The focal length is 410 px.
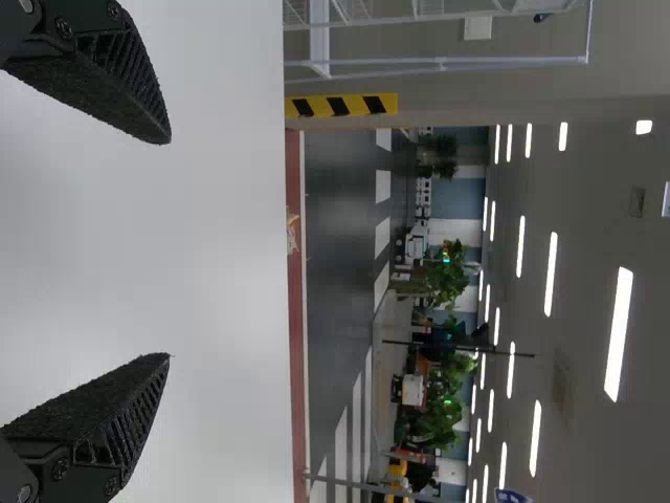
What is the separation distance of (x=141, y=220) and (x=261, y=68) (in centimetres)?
28.2

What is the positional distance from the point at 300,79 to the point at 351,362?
404.8cm

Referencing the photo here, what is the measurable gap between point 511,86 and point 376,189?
4.845m

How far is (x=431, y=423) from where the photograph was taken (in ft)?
33.958

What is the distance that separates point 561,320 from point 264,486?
5.821 m

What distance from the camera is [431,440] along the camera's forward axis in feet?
33.680

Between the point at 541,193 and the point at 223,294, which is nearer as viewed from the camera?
the point at 223,294

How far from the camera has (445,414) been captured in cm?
1047.3

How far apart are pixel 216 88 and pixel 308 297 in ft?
10.431

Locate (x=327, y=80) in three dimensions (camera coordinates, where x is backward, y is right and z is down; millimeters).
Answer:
(-2062, -36, -841)

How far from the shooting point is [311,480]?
12.495ft

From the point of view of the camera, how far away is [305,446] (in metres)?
3.663

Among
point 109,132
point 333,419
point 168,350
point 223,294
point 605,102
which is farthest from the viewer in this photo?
point 333,419

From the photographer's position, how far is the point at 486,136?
34.732 feet

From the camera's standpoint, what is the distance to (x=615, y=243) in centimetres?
393.7

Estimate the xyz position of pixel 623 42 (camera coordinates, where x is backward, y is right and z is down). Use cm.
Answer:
(-174.6, 124.0, -88.0)

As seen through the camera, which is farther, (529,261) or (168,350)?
(529,261)

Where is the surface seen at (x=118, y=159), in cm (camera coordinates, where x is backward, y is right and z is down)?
(-29.6, -15.6, -6.3)

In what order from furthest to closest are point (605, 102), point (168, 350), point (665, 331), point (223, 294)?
point (665, 331) > point (605, 102) > point (223, 294) > point (168, 350)

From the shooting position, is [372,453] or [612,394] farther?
[372,453]

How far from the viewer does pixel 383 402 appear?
804.5cm

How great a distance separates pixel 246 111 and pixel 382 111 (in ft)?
5.657

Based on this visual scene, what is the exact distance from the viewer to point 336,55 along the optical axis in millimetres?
2040
